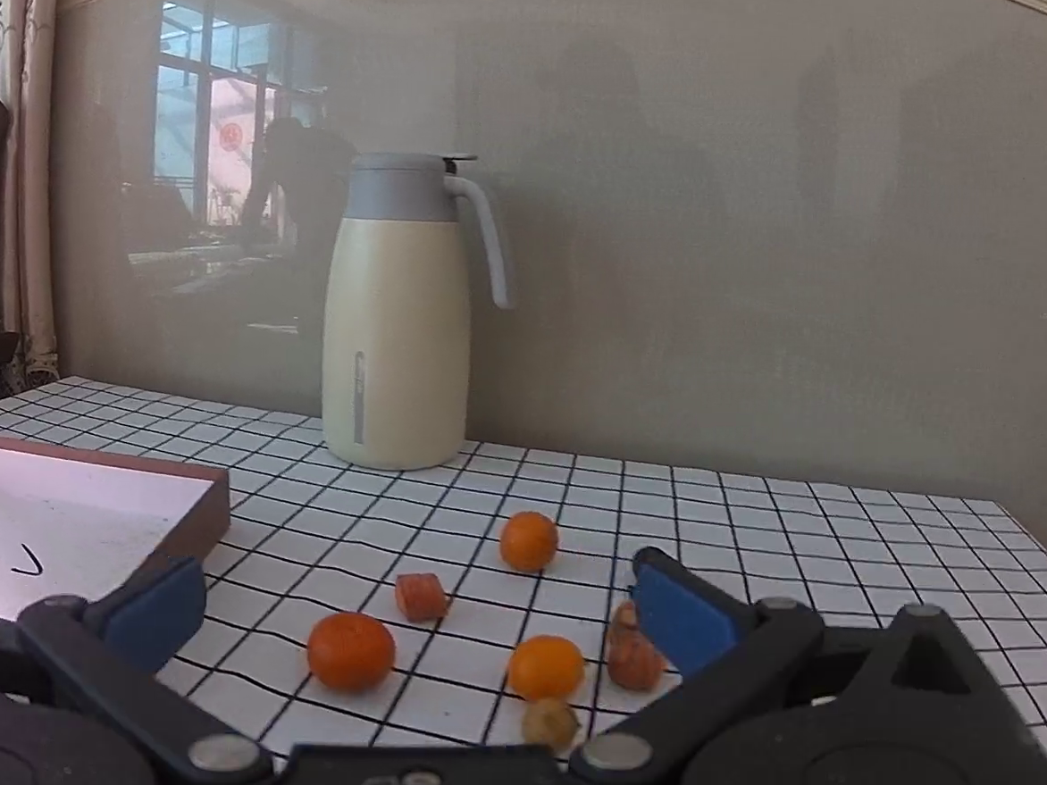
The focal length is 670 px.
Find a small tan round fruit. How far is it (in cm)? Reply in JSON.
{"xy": [551, 723], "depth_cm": 26.0}
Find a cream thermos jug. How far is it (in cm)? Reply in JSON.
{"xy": [397, 296], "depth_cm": 54.5}
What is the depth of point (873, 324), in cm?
54.1
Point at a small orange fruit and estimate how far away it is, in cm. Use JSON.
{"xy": [352, 647], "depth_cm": 29.7}
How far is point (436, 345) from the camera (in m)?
0.563
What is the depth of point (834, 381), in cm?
56.7
